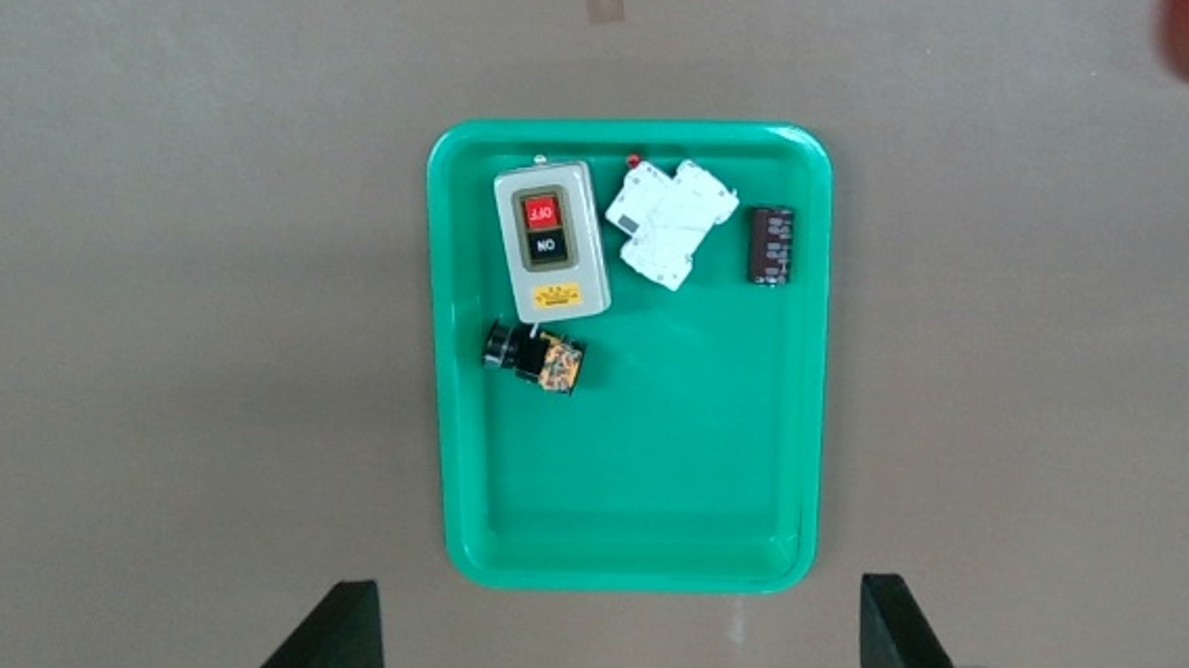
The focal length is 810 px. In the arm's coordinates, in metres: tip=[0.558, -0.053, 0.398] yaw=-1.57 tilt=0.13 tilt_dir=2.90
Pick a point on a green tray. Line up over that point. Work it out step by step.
Green tray: pixel (666, 476)
Where the gripper would land: (678, 259)
Gap right in the image ≈ -0.013 m
Gap up in the image ≈ -0.167 m
Image right, in the arm's axes = (cos(yaw), sin(yaw)) = (cos(-1.57), sin(-1.57)) = (0.001, -1.000)
Image up, in the arm's axes = (-sin(yaw), cos(yaw)) = (1.000, 0.001)
Move = gap right * image right + gap up * image up = -0.013 * (0.001, -1.000) + (-0.167) * (1.000, 0.001) = (-0.167, 0.013) m
Target = tip + move = (0.558, -0.053) + (-0.167, 0.013) = (0.391, -0.040) m
Distance to move = sqrt((-0.167)^2 + 0.013^2) = 0.168 m
Already lined up (within 0.02 m)? 0.168 >= 0.02, so no
